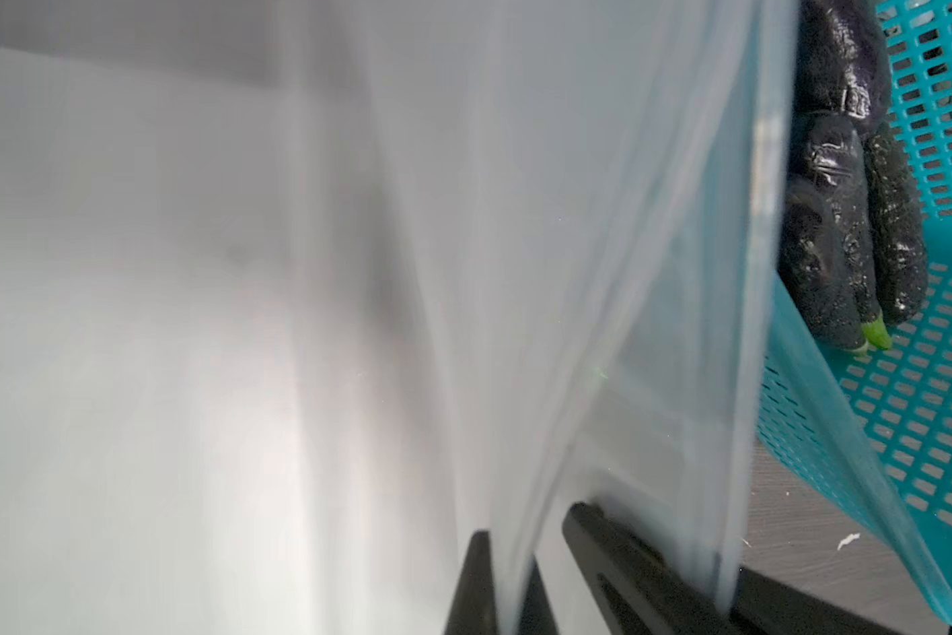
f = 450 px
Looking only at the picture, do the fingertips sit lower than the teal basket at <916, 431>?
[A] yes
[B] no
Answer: [A] yes
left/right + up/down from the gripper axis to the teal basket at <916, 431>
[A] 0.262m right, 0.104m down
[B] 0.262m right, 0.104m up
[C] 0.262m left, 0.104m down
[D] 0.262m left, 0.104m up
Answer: [A] 0.262m right, 0.104m down
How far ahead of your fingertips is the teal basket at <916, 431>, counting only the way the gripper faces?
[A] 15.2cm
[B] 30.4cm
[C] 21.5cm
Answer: [A] 15.2cm
